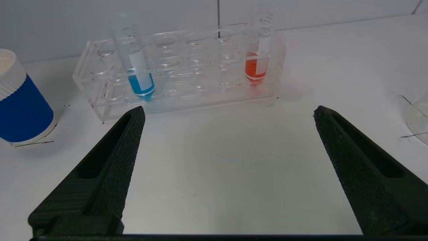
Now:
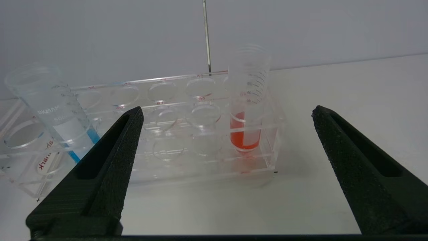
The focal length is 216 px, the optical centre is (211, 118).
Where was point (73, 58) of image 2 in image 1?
[105, 21]
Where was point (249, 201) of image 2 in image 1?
[261, 113]
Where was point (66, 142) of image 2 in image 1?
[132, 69]
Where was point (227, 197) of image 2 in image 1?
[245, 112]
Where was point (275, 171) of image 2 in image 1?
[277, 97]
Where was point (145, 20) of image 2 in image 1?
out of view
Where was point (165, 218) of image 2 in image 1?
[202, 127]
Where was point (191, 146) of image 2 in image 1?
[213, 82]
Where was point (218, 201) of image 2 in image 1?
[238, 114]
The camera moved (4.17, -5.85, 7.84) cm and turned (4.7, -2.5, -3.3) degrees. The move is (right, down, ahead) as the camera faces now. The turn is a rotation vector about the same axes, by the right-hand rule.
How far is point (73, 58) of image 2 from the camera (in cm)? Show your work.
In image 1: (105, 21)
Lens distortion: small
Corrected for the turn = (105, 21) rotated by (-4.7, 2.5, 3.3) degrees = (125, 38)
Parallax in x = 125 − 73 = 52 px
Pixels from centre = 125 − 211 = -86 px
Depth = (focal length × move right − pixels from centre × move ahead) / parallax = (216 × 4.17 − (-86) × 7.84) / 52 = (900.72 − (-674.24)) / 52 = 1574.96 / 52 = 30.3 cm
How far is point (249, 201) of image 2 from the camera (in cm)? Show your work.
In image 1: (261, 113)
Lens distortion: small
Corrected for the turn = (261, 113) rotated by (-4.7, 2.5, 3.3) degrees = (271, 134)
Parallax in y = 134 − 201 = -67 px
Pixels from centre = 134 − 118 = 16 px
Depth = (focal length × move down − pixels from centre × move ahead) / parallax = (216 × (-5.85) − 16 × 7.84) / (-67) = (-1263.6 − 125.44) / (-67) = -1389.04 / (-67) = 20.7 cm
